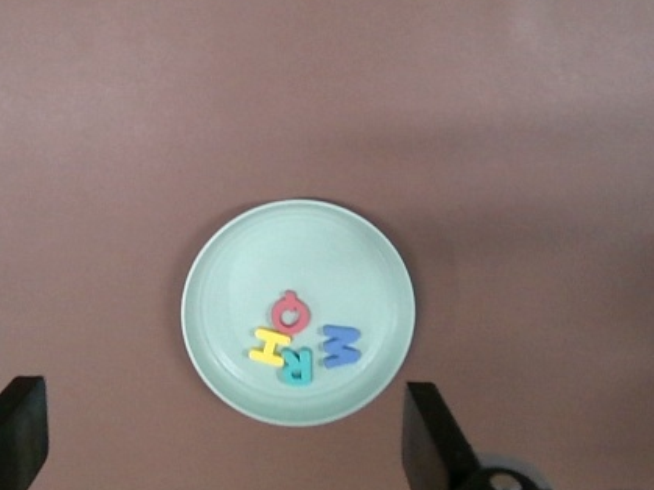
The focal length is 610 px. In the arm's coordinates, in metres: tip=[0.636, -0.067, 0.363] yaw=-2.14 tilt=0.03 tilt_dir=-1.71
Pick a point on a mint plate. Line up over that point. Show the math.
Mint plate: pixel (292, 248)
Going straight down, the gripper lands at: (244, 223)
Gap right in the picture ≈ 0.042 m
Gap up in the picture ≈ -0.024 m
Picture right, in the arm's axes = (cos(yaw), sin(yaw)) = (cos(-2.14), sin(-2.14)) = (-0.539, -0.842)
Picture up, in the arm's axes = (-sin(yaw), cos(yaw)) = (0.842, -0.539)
Move = gap right × picture right + gap up × picture up = 0.042 × (-0.539, -0.842) + (-0.024) × (0.842, -0.539) = (-0.043, -0.022) m
New position = tip + move = (0.636, -0.067) + (-0.043, -0.022) = (0.593, -0.089) m
Distance to move = √((-0.043)² + (-0.022)²) = 0.048 m
Lined up to begin with (within 0.02 m)? 0.048 ≥ 0.02, so no
